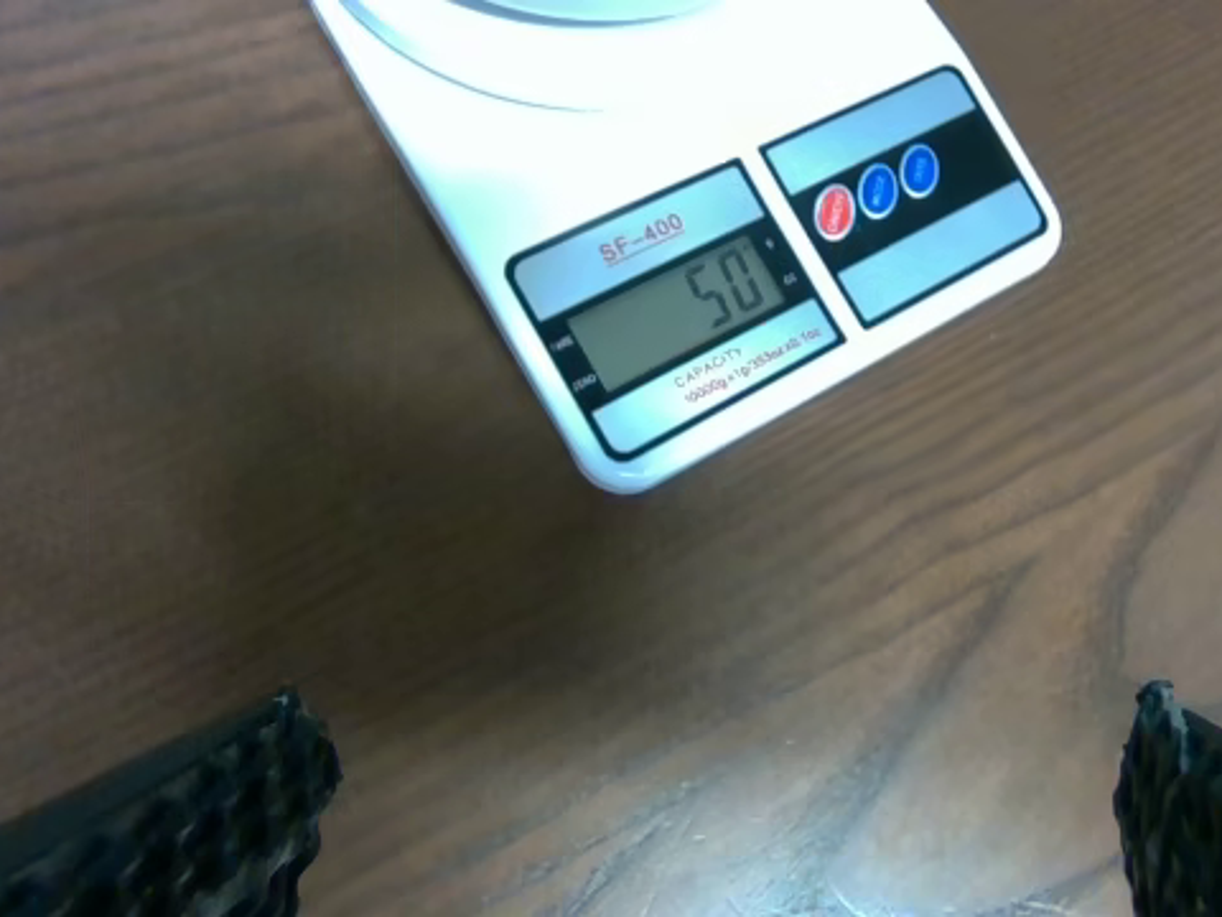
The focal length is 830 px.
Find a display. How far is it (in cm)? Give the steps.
Location: (716, 291)
Edges: (585, 356), (764, 268)
Size in the image = sqrt((764 - 585)^2 + (356 - 268)^2) = 199 px
Actual size ≈ 5.0 cm
Distance from the camera = focal length * actual size / size in the image = 830 * 5.0 / 199 = 20.9 cm
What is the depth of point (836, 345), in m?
0.210
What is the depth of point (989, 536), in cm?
21.6
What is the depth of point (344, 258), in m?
0.208
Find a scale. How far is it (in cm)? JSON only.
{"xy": [729, 182], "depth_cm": 21.0}
